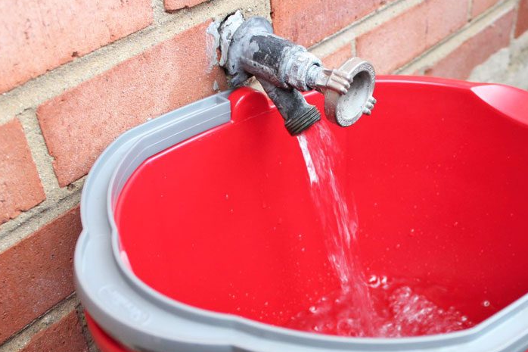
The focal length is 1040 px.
what depth is the corroded metal pipe at (292, 73) at
The camera is 605 millimeters from the corroded metal pipe at (292, 73).

